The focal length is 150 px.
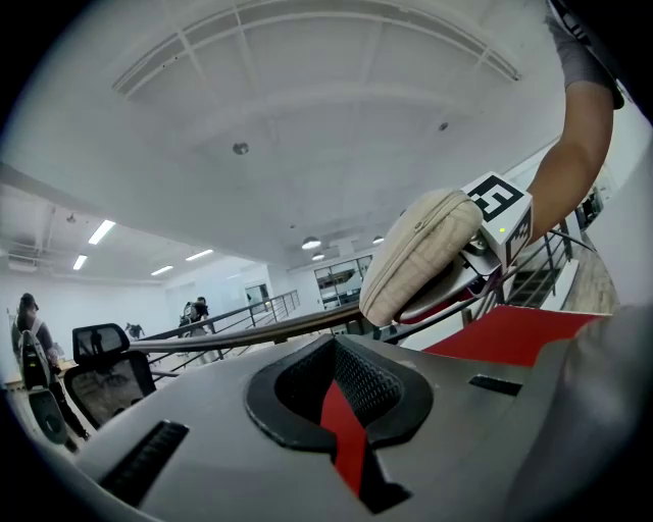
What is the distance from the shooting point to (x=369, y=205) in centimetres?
645.8

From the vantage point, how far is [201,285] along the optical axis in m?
5.452

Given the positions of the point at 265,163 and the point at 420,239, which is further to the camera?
the point at 265,163

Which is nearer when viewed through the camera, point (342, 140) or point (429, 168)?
point (342, 140)

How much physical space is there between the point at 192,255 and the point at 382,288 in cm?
708.3

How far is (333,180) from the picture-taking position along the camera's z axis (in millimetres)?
4413

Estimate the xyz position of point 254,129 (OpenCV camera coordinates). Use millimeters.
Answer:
(-1356, -2281, 2105)

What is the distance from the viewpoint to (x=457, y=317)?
2.634 m

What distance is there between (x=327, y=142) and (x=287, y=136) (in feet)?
2.966

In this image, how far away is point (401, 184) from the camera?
530.1 centimetres

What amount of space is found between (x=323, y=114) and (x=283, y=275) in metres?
6.198

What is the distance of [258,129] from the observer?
84.18 inches

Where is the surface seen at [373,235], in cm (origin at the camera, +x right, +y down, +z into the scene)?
(221.4, -123.4, 785.4)

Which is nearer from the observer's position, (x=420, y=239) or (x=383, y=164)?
(x=420, y=239)

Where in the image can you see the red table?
(510,332)

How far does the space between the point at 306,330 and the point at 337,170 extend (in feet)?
14.319

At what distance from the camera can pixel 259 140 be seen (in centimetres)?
237.4

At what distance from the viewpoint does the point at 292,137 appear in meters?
2.579
